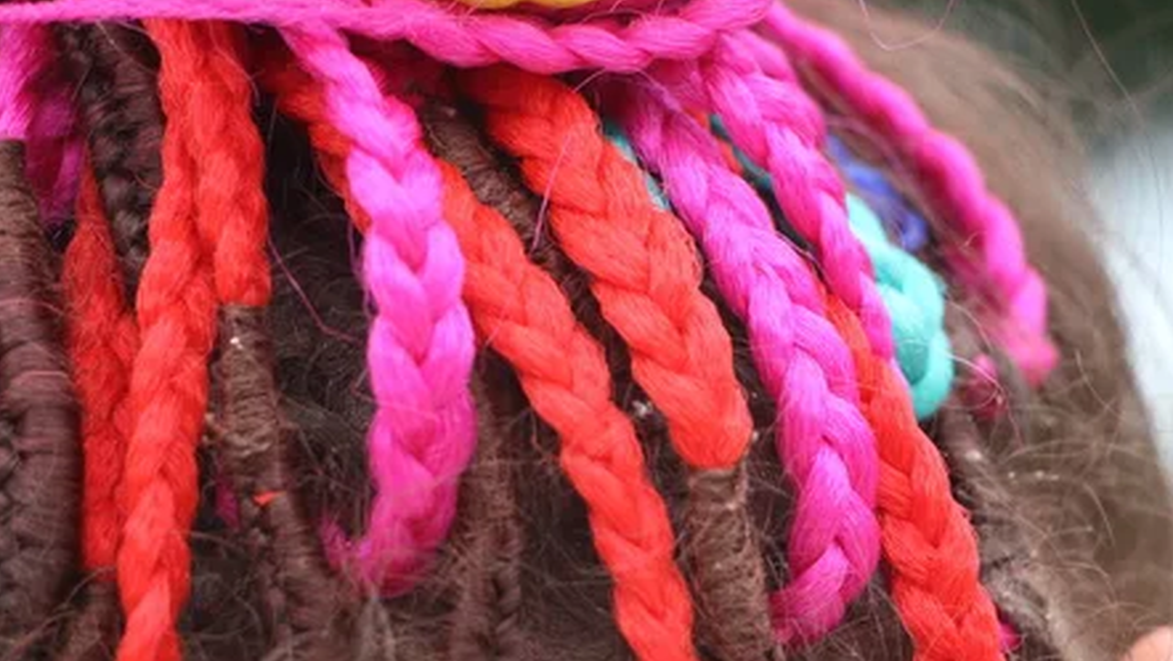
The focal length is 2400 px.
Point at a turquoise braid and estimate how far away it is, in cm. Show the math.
Pixel: (890, 277)
Edges: (603, 120), (954, 365)
Span in the image = sqrt((954 - 603)**2 + (365 - 120)**2) = 428 px
Physical span ~ 7.7 cm
Depth = focal length * physical span / span in the image = 2400 * 7.7 / 428 = 43.2 cm
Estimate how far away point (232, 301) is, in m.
0.377
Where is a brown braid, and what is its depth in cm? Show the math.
Pixel: (11, 412)
Edges: (6, 142), (17, 651)
Span in the image = sqrt((17 - 6)**2 + (651 - 142)**2) = 509 px
Physical span ~ 7.9 cm
Depth = focal length * physical span / span in the image = 2400 * 7.9 / 509 = 37.2 cm
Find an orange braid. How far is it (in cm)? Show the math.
Pixel: (99, 367)
Edges: (88, 171), (104, 574)
Span in the image = sqrt((104 - 88)**2 + (574 - 171)**2) = 403 px
Physical span ~ 6.5 cm
Depth = focal length * physical span / span in the image = 2400 * 6.5 / 403 = 38.7 cm
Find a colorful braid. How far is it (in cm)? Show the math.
Pixel: (402, 314)
Edges: (338, 38), (423, 569)
Span in the image = sqrt((423 - 338)**2 + (569 - 38)**2) = 538 px
Physical span ~ 8.2 cm
Depth = focal length * physical span / span in the image = 2400 * 8.2 / 538 = 36.6 cm
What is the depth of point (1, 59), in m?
0.395
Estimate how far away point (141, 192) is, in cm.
38.8
